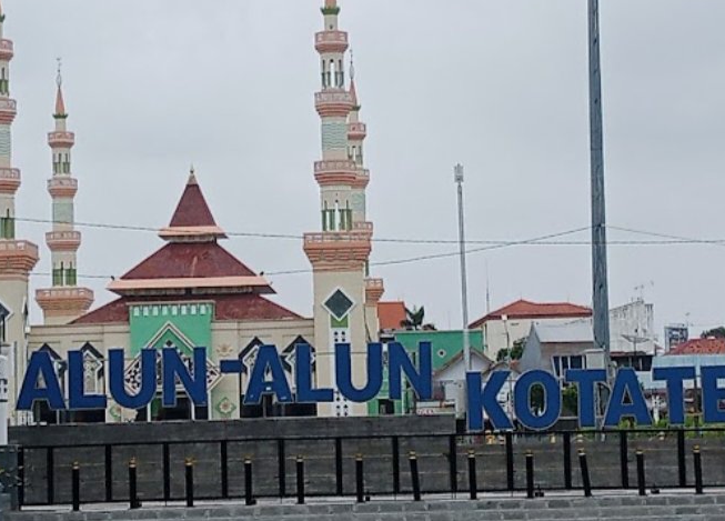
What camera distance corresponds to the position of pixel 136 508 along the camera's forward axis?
27835mm

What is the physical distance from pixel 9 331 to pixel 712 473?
3035 cm

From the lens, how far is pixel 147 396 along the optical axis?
3748cm

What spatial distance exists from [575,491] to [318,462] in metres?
6.74

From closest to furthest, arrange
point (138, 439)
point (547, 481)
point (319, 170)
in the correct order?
point (547, 481), point (138, 439), point (319, 170)

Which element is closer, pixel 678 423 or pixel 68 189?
pixel 678 423

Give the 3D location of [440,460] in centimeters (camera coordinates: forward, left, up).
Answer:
(3424, -151, -388)

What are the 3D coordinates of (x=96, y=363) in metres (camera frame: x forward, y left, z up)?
(54.97, 8.37, -3.24)

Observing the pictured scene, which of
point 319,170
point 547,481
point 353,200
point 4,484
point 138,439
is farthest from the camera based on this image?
point 353,200

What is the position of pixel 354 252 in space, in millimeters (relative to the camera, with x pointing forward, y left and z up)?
(57215, 255, 255)

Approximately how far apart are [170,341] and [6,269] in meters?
6.03

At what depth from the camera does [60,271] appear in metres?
68.0

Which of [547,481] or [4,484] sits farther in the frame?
[547,481]

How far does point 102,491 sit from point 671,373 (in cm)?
1156

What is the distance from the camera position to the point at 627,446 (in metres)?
33.7

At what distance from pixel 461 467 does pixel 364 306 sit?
2651 cm

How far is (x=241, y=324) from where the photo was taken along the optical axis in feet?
192

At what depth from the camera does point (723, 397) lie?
3471 centimetres

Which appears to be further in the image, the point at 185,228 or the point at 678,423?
the point at 185,228

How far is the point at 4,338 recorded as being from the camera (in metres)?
57.8

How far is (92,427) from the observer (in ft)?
133

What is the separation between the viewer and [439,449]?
37.7 metres

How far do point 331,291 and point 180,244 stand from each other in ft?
32.3
